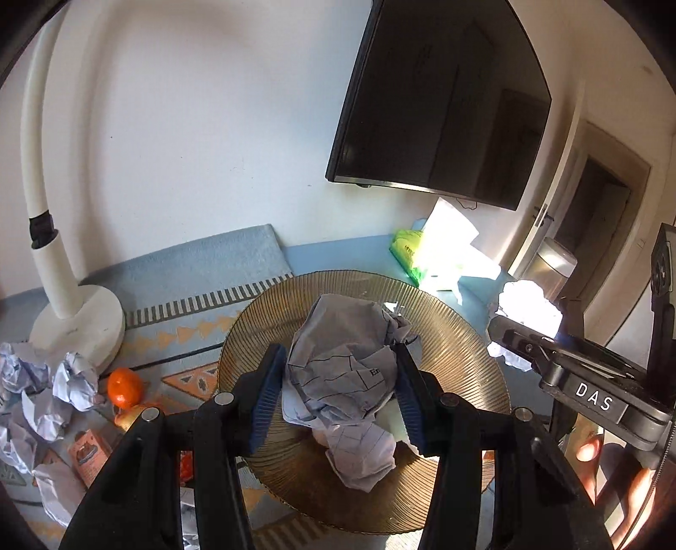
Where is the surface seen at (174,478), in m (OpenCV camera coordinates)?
(-0.047, 0.057, 0.048)

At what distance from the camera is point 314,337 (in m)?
0.112

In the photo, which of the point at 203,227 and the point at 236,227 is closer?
the point at 203,227

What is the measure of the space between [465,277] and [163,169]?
0.584 metres

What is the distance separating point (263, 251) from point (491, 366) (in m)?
0.353

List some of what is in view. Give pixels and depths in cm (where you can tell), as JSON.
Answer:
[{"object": "ribbed amber glass plate", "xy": [461, 334]}, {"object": "tangerine", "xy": [124, 387], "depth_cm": 15.8}]

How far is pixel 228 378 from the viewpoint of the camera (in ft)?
0.566

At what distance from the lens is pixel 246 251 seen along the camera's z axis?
0.381 meters

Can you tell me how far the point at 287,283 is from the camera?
0.262 m

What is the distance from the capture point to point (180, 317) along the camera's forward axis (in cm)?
27.5

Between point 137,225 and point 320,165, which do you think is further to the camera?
point 320,165

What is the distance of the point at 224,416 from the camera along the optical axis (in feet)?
0.219

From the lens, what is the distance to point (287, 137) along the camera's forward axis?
0.332 m

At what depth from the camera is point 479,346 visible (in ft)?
0.844

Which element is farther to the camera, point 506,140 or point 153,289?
point 506,140

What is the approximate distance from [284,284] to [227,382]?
11.9 cm

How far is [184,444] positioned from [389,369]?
0.083 m

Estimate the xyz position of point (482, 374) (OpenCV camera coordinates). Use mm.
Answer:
(163, 102, 241)
